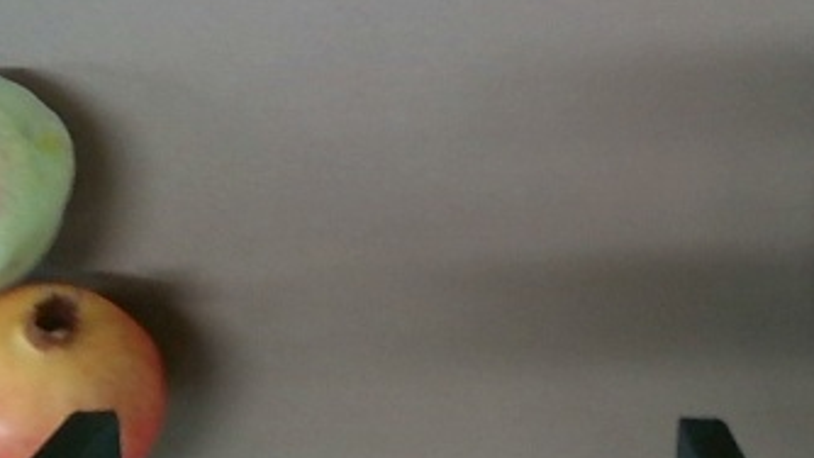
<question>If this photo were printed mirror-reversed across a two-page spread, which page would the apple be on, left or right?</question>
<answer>Right.</answer>
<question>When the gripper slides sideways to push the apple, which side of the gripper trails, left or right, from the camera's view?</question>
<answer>Right.</answer>
